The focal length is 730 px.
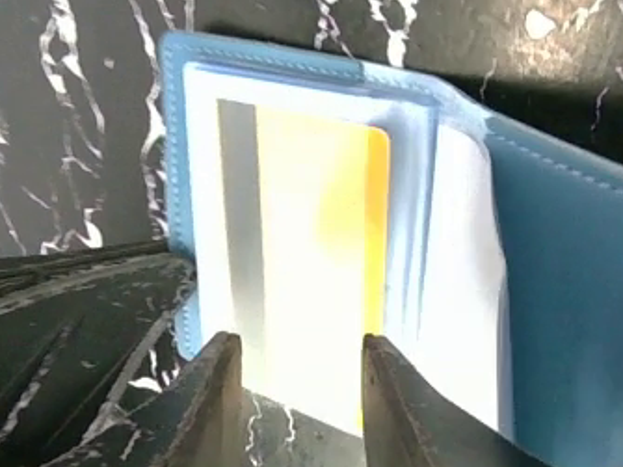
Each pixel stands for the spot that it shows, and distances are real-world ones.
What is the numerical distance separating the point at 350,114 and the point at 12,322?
10.0cm

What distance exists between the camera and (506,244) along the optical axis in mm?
151

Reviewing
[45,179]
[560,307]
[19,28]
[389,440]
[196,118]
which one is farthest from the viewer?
[45,179]

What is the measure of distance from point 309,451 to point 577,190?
0.13m

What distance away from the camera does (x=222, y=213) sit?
194mm

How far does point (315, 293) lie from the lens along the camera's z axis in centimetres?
18.8

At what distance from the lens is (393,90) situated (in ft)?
0.53

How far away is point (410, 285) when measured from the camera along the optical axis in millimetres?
170

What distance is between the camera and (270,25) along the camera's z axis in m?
0.18

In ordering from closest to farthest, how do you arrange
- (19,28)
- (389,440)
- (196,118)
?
(389,440)
(196,118)
(19,28)

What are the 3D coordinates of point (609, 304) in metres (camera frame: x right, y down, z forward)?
(0.058, 0.014, 0.142)

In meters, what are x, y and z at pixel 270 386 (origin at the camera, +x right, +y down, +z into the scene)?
(-0.012, 0.045, 0.215)

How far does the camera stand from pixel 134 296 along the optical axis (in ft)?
0.67

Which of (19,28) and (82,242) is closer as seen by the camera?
(19,28)

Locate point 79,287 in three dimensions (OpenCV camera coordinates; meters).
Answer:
(-0.062, 0.014, 0.193)

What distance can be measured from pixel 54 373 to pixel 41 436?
18 mm

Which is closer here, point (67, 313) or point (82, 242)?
point (67, 313)

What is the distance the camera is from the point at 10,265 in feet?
0.65

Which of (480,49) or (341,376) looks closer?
(480,49)

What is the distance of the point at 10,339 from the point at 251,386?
7.1cm

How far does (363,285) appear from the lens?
17.8 centimetres

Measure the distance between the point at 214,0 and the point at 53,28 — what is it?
2.80 inches
